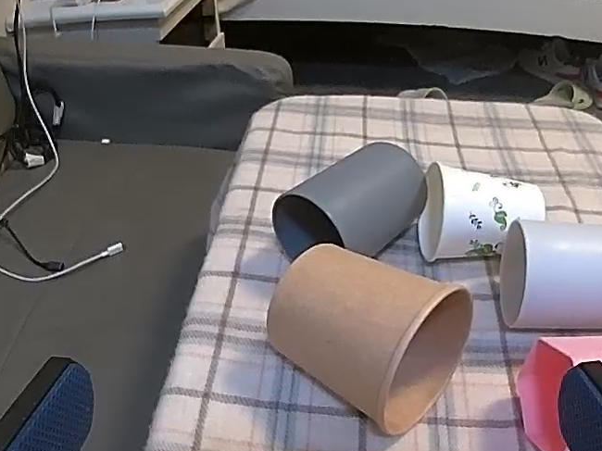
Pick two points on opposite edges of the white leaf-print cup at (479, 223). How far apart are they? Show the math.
True size ≈ 5.8 cm
Edge pixels: (473, 257), (490, 175)
Size in the image = √((490 - 473)² + (257 - 175)²) = 84 px
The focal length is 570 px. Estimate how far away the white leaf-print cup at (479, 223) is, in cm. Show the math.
Distance = focal length × true size / size in the image = 570 × 5.8 / 84 = 39.4 cm
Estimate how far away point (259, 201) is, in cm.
47.7
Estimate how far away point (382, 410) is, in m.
0.263
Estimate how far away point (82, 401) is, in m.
0.101
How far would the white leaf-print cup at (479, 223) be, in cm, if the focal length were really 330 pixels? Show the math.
Distance = focal length × true size / size in the image = 330 × 5.8 / 84 = 22.8 cm
